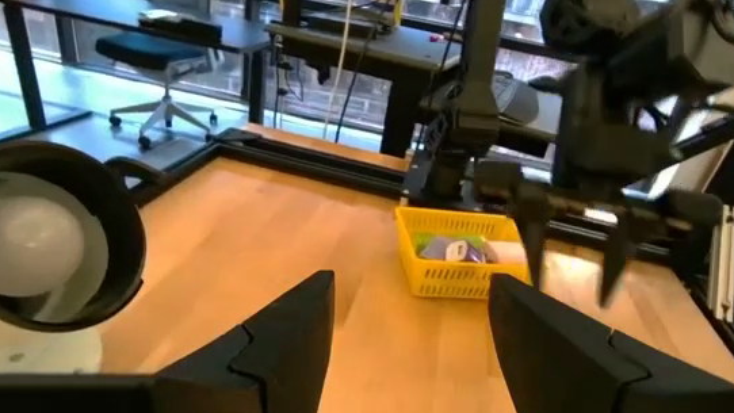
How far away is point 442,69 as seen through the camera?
38.57 inches

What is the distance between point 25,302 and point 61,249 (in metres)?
0.037

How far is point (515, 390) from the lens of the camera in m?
0.089

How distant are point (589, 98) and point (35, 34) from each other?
437.6cm

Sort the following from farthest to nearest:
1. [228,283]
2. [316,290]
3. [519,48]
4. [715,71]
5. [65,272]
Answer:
[519,48]
[228,283]
[715,71]
[65,272]
[316,290]

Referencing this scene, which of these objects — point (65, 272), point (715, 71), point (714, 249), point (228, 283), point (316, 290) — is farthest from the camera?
point (714, 249)

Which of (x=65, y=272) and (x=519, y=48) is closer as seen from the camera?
(x=65, y=272)

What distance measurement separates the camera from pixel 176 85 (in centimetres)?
345.6

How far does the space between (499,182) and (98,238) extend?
306 millimetres

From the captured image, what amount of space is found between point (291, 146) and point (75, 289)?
0.496 meters

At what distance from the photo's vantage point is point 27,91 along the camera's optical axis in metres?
2.545

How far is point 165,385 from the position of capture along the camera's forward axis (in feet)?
0.116

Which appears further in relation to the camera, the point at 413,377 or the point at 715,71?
the point at 413,377

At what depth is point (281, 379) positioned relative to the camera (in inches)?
2.53

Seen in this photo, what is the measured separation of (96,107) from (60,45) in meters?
0.919

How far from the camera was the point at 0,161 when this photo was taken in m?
0.238

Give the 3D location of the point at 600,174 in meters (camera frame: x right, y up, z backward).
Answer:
(0.184, 0.025, -0.343)

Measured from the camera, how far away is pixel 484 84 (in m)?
0.588

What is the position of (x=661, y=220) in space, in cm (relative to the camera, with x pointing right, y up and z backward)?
(23.4, -1.1, -34.3)

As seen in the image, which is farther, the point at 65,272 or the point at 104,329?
the point at 104,329

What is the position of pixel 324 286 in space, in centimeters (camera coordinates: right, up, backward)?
(-0.9, -1.7, -9.5)

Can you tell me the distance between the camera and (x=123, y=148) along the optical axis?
8.536 feet

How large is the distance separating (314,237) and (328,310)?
1.514 ft
